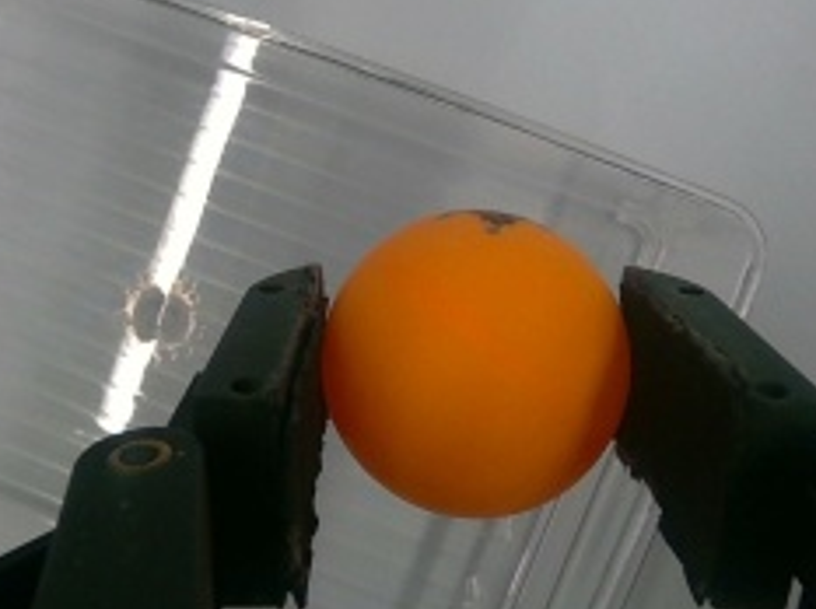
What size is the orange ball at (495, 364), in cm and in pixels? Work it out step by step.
Physical span ≈ 3.5 cm
Edge pixels: (323, 364), (632, 364)
Span in the image = 632 − 323 = 309 px
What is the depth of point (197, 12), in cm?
22.7
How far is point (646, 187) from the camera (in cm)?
21.9
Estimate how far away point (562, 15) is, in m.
0.217
